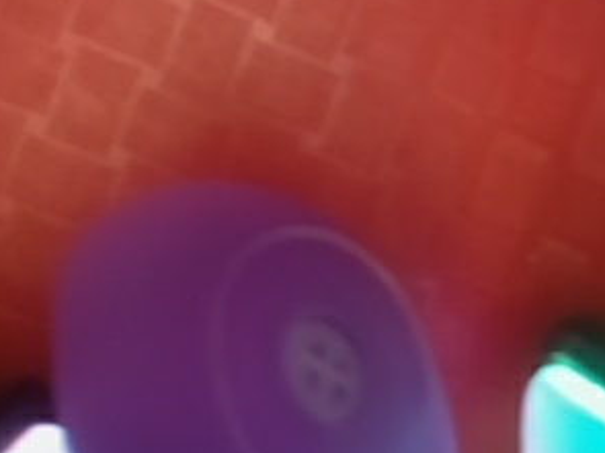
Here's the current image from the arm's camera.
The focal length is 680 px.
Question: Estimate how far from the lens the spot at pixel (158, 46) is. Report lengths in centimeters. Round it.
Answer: 7

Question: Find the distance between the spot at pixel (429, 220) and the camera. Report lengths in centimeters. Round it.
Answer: 8

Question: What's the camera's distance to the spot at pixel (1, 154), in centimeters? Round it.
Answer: 7

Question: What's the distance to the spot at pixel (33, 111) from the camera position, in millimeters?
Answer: 71

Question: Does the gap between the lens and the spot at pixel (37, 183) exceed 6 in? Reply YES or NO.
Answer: NO

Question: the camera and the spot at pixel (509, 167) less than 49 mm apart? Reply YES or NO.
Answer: NO

